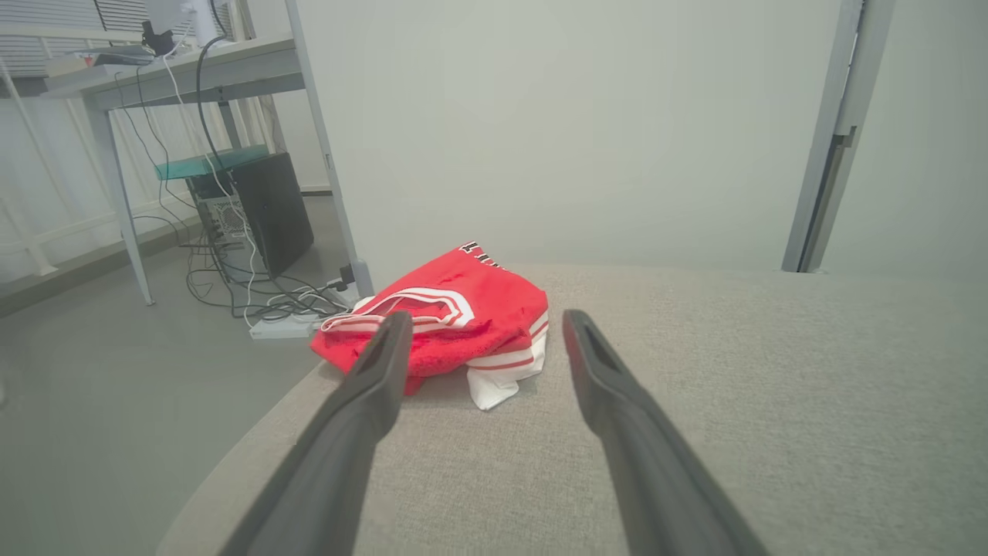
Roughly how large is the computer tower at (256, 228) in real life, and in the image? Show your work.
True size ≈ 43.2 cm
Endpoints: (237, 165), (271, 276)
Size in the image = √((271 − 237)² + (276 − 165)²) = 116 px
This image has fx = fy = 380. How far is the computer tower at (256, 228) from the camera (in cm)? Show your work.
Depth = focal length × true size ÷ size in the image = 380 × 43.2 ÷ 116 = 141.5 cm
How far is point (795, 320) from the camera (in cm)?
34.1
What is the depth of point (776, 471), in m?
0.215
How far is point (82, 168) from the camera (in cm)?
151.0
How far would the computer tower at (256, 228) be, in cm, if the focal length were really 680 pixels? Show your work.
Depth = focal length × true size ÷ size in the image = 680 × 43.2 ÷ 116 = 253.2 cm
